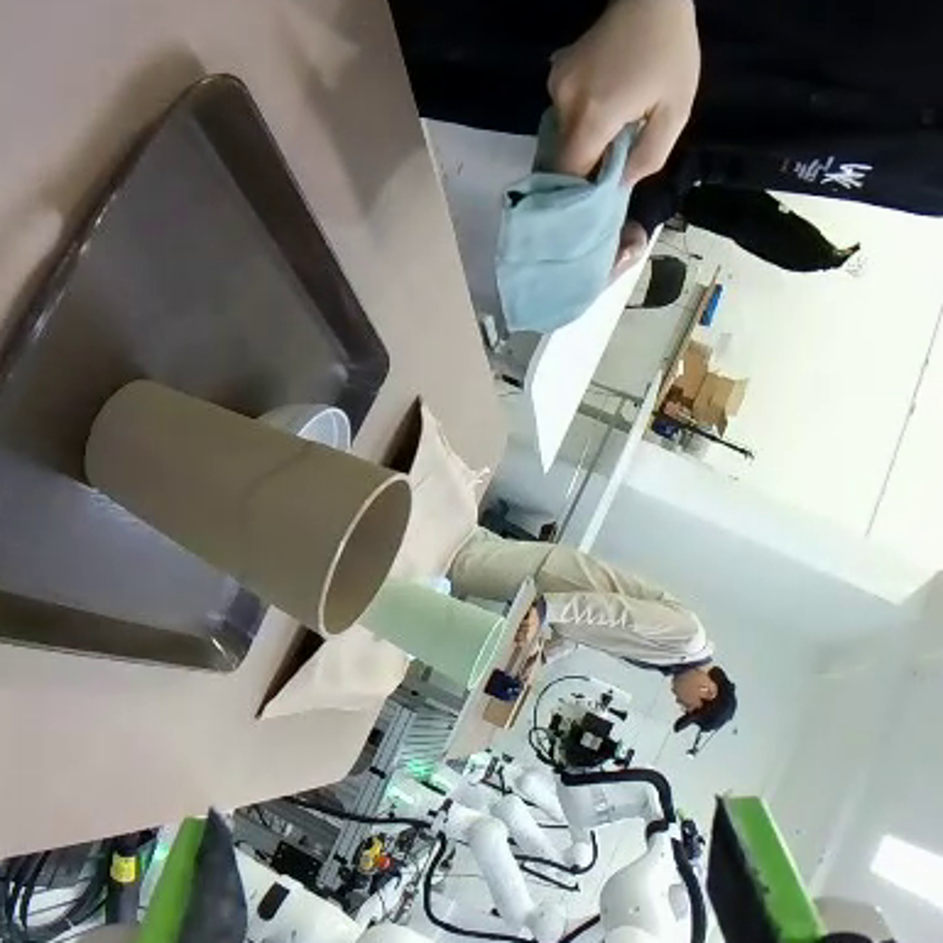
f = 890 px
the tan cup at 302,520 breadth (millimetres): 70
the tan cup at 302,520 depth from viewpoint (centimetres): 38.1
